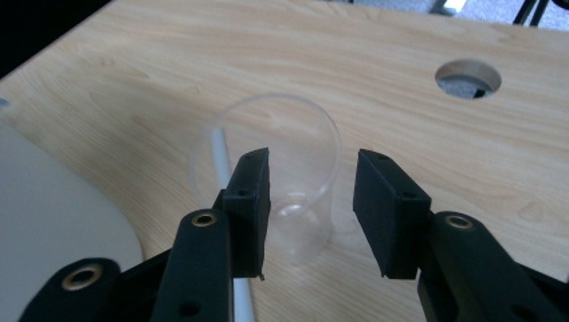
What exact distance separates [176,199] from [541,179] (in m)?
0.262

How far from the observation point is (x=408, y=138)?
0.744 ft

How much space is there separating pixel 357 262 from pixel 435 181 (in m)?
0.079

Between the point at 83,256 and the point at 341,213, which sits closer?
the point at 83,256

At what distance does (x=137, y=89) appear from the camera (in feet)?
1.100

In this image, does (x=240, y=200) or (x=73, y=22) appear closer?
(x=240, y=200)

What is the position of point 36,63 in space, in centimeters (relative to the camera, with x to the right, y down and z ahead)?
(-35.9, -14.0, 42.0)

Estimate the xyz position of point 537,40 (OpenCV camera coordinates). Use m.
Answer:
(0.225, -0.106, 0.257)

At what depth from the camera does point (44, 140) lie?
317mm

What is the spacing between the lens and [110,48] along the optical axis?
1.317 feet

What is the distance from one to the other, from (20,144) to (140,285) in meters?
0.146

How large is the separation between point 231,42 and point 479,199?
0.301 m

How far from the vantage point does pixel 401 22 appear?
1.016 ft

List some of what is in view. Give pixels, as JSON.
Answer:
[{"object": "clear plastic cup", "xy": [295, 161]}]

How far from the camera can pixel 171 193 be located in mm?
243

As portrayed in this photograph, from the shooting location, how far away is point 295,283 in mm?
184

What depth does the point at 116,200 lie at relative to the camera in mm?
250
